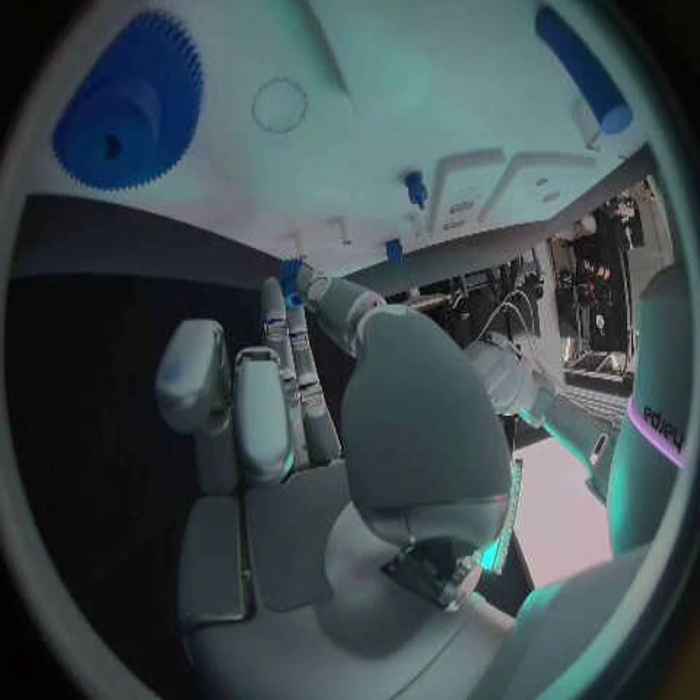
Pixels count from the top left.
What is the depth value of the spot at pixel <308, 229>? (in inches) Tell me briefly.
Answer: The spot at pixel <308, 229> is at a depth of 6.4 in.
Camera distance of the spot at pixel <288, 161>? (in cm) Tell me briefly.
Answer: Looking through the camera, the spot at pixel <288, 161> is about 8.7 cm away.
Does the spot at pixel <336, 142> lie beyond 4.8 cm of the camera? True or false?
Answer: True
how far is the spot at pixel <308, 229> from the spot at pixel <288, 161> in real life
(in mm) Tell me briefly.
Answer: Between the spot at pixel <288, 161> and the spot at pixel <308, 229>, the distance is 75 mm.
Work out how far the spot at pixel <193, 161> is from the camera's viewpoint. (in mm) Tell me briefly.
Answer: Looking through the camera, the spot at pixel <193, 161> is about 61 mm away.
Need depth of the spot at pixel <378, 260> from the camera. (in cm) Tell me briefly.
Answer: In camera coordinates, the spot at pixel <378, 260> has a depth of 28.9 cm.
